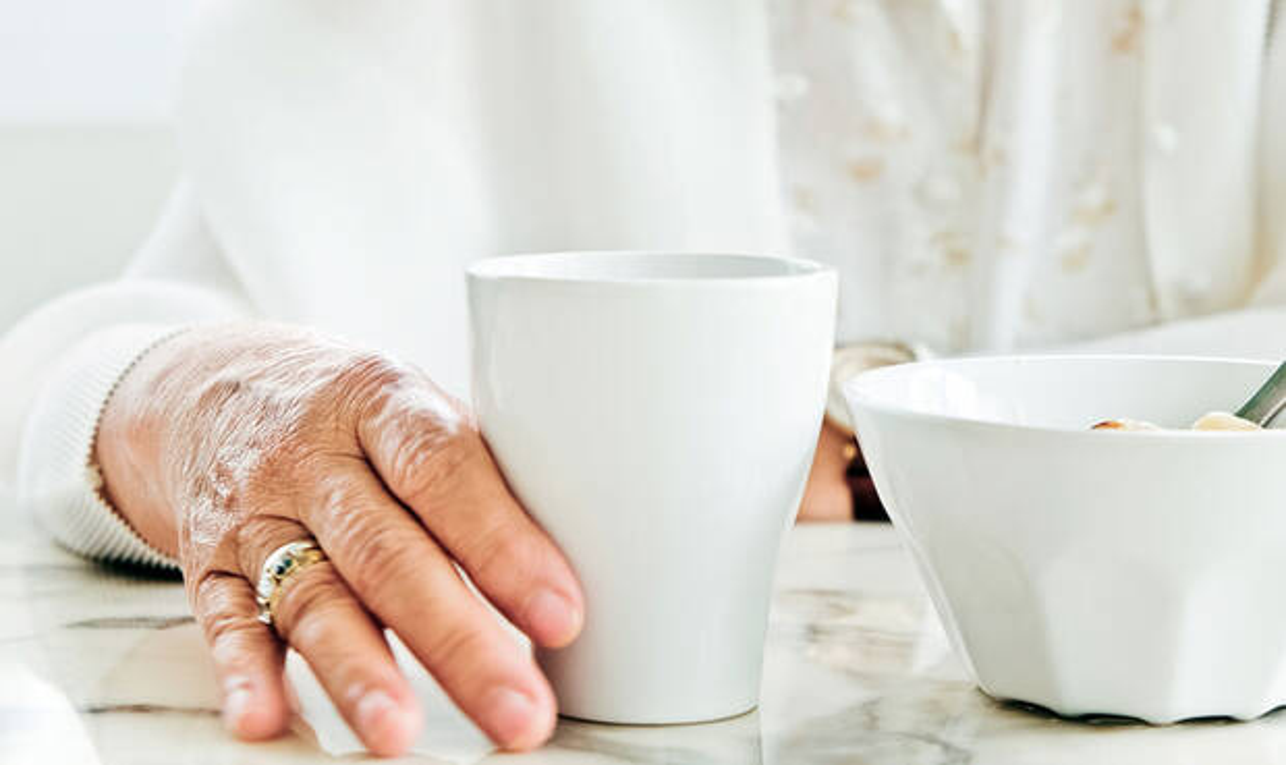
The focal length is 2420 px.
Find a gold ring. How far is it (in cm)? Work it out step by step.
Location: (283, 573)
Endpoints: (260, 620), (310, 540)
Size in the image = √((310 − 260)² + (620 − 540)²) = 94 px
Physical size ≈ 2.2 cm
Depth = focal length × physical size / size in the image = 2420 × 2.2 / 94 = 56.6 cm
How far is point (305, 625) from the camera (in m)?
0.55
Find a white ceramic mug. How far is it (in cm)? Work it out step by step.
Location: (656, 457)
Endpoints: (639, 253), (677, 722)
Size in the image = √((677 − 639)² + (722 − 253)²) = 471 px
Physical size ≈ 10.4 cm
Depth = focal length × physical size / size in the image = 2420 × 10.4 / 471 = 53.4 cm
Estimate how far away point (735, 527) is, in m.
0.54
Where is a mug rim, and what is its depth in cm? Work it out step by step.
Location: (569, 258)
Endpoints: (465, 270), (830, 270)
Size in the image = 830 − 465 = 365 px
Physical size ≈ 8.5 cm
Depth = focal length × physical size / size in the image = 2420 × 8.5 / 365 = 56.4 cm
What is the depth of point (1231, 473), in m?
0.51
